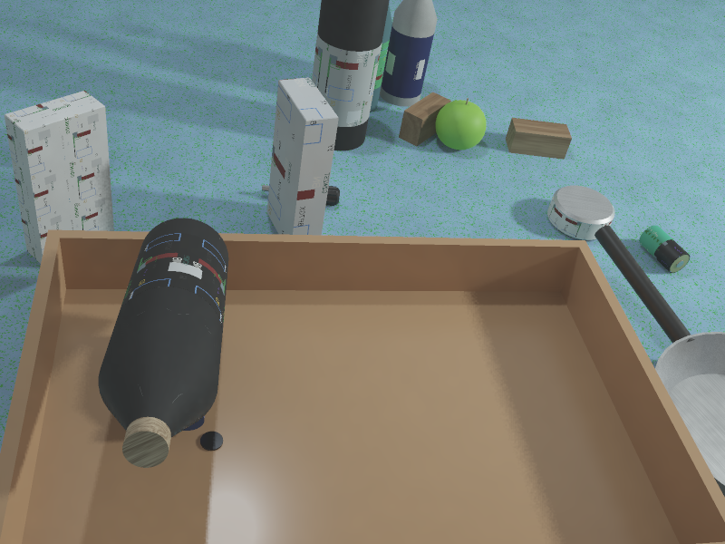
Need depth of the box at (301, 158) from the camera.
Answer:
The box at (301, 158) sits about 0.872 meters away.
Need depth of the block at (538, 138) from the camera.
Answer:
The block at (538, 138) sits about 1.199 meters away.
Need depth of the coin at (211, 441) from the camera.
Answer:
The coin at (211, 441) sits about 0.745 meters away.
Need depth of the point at (401, 529) from the camera.
Answer:
The point at (401, 529) sits about 0.708 meters away.
Need depth of the point at (49, 359) from the camera.
Answer:
The point at (49, 359) sits about 0.766 meters away.
